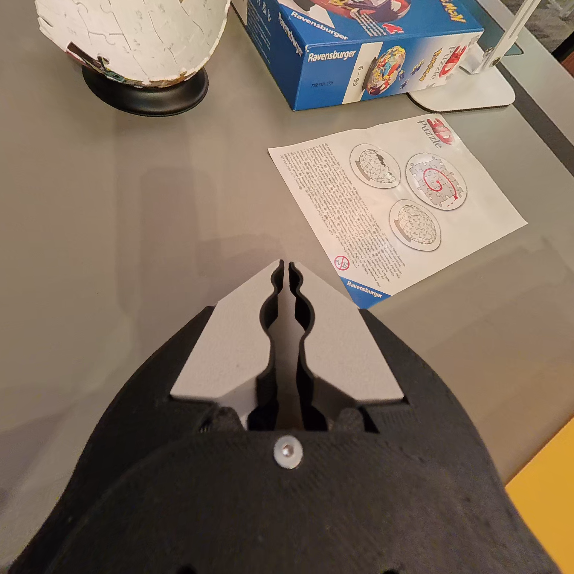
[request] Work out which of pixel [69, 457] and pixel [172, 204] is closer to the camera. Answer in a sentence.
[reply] Pixel [69, 457] is closest.
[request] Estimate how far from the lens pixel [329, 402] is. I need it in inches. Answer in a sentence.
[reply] It's 2.7 in away.
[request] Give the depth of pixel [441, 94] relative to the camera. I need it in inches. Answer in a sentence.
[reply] Its depth is about 10.7 in.
